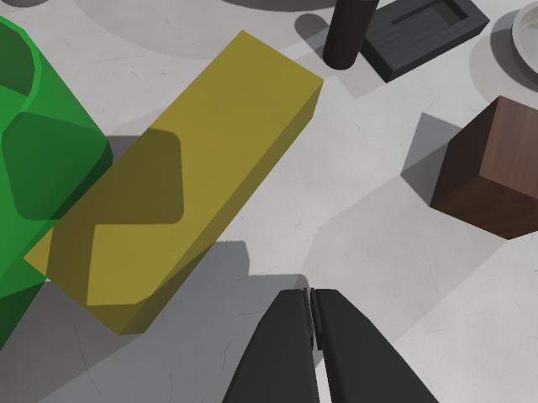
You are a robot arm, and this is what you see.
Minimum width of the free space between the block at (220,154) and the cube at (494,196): 0.077m
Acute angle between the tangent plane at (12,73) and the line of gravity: 0°
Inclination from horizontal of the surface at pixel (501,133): 0°
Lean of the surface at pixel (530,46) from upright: 90°
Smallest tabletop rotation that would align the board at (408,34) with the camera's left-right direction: 32°
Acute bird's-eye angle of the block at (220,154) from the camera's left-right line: 55°
